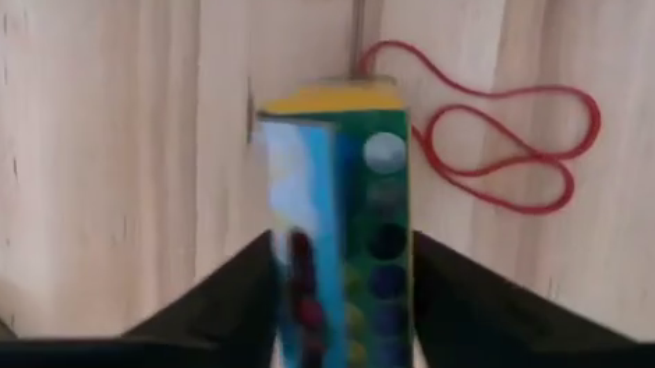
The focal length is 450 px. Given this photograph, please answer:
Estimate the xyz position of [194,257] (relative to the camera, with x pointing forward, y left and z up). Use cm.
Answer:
(19.6, 5.9, -3.2)

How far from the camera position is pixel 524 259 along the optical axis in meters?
0.18

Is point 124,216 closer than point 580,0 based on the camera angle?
No

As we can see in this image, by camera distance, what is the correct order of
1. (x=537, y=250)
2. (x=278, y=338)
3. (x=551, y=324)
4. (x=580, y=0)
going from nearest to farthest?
(x=551, y=324) < (x=278, y=338) < (x=580, y=0) < (x=537, y=250)

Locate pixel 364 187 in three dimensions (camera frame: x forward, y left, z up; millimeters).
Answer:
(79, -6, -1)

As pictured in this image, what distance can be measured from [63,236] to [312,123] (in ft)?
0.57

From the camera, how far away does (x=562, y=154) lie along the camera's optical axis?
0.560 ft

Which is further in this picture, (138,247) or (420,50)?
(138,247)

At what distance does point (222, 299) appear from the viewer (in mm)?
71

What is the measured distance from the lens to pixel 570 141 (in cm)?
16.9

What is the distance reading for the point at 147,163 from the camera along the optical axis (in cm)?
18.9

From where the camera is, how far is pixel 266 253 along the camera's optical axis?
0.09 m

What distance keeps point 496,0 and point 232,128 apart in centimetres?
10.9

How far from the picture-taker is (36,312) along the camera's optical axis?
0.21 meters

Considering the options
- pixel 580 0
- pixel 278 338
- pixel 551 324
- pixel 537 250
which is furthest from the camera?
pixel 537 250

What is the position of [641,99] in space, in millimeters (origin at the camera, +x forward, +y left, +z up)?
(164, -111, 30)

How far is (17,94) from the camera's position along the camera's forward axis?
7.42 inches

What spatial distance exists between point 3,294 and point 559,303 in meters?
0.25

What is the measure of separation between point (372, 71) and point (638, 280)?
129 mm

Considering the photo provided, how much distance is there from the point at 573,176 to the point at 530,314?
4.90 inches

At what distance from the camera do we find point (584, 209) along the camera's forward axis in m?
0.17

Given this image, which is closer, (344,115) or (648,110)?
(344,115)
